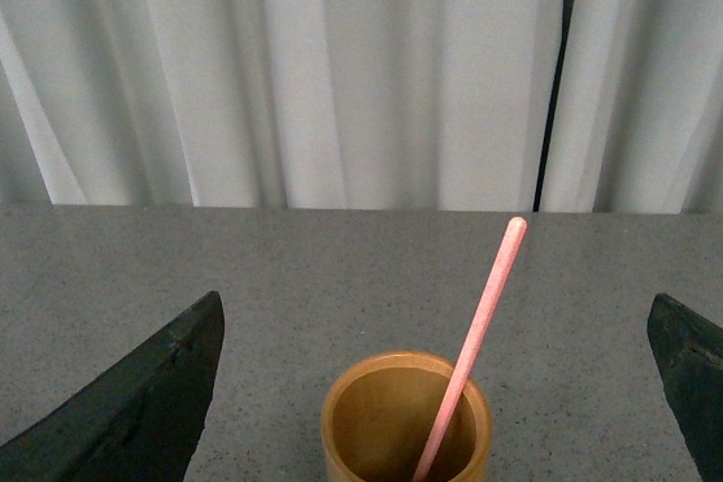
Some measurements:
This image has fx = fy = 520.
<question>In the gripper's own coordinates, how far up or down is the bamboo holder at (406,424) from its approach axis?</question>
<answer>down by 7.8 in</answer>
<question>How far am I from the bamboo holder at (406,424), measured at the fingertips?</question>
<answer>9.1 in</answer>
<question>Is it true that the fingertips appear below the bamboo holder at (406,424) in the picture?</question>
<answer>no</answer>
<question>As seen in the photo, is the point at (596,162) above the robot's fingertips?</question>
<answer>yes</answer>
